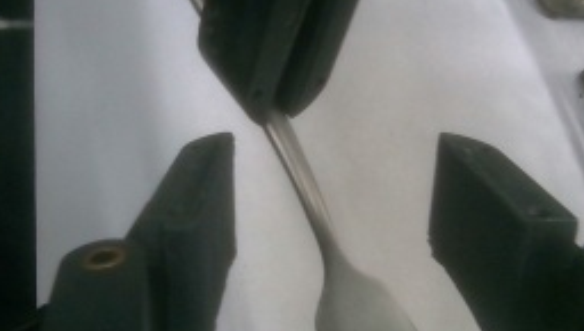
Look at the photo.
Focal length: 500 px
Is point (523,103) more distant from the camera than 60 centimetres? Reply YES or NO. NO
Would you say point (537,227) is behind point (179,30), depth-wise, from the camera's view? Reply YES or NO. NO
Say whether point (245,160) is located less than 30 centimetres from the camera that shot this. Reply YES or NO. YES
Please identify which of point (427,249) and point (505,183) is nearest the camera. point (505,183)
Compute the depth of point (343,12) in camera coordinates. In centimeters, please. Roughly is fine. 10 centimetres
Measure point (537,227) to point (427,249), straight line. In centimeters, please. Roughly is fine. 14 centimetres
